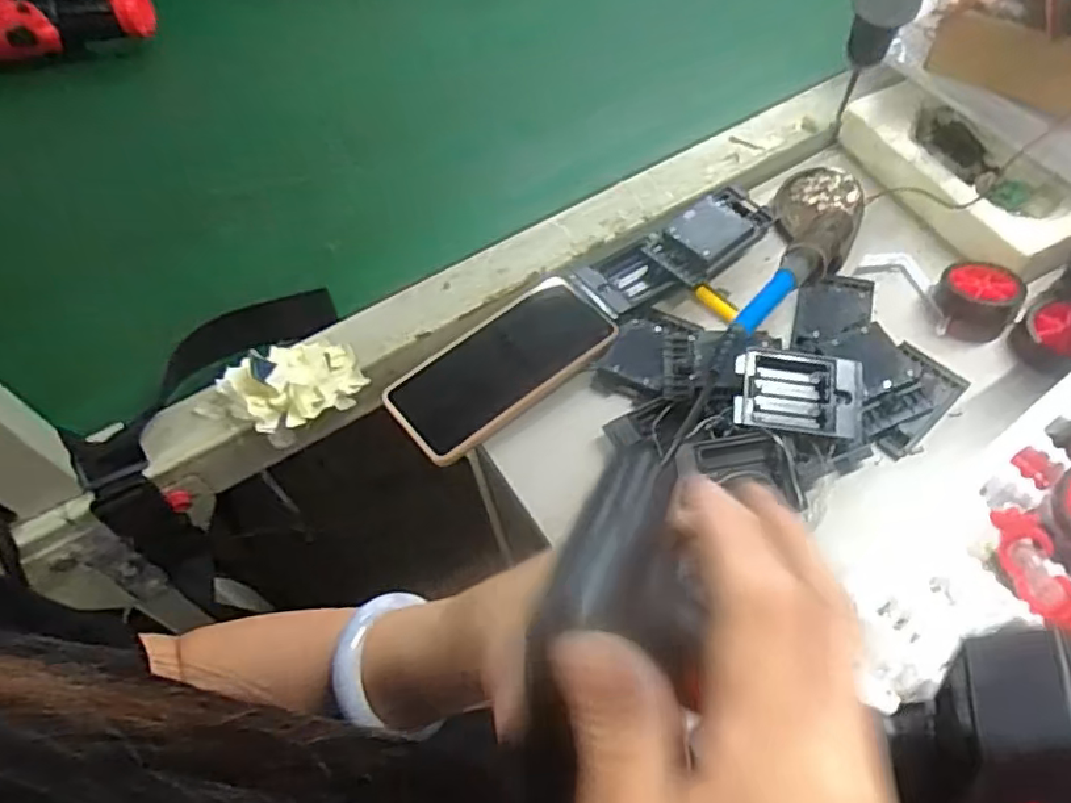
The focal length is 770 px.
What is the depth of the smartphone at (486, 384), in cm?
55.0
